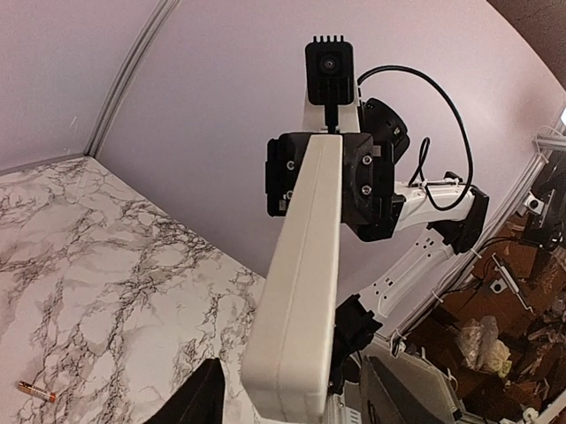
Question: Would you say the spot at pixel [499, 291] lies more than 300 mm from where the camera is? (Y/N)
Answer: Y

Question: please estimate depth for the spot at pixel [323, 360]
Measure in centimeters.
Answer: The spot at pixel [323, 360] sits about 6.3 cm away.

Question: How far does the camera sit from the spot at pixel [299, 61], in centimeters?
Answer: 61.5 cm or so.

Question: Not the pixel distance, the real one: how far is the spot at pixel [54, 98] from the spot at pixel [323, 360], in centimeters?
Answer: The distance is about 71.0 cm.

